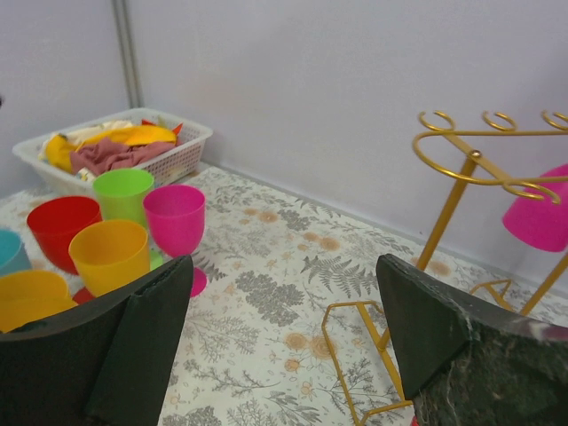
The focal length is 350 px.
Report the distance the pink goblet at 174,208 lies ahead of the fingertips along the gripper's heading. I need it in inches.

11 in

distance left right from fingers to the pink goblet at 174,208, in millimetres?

left: 172 mm

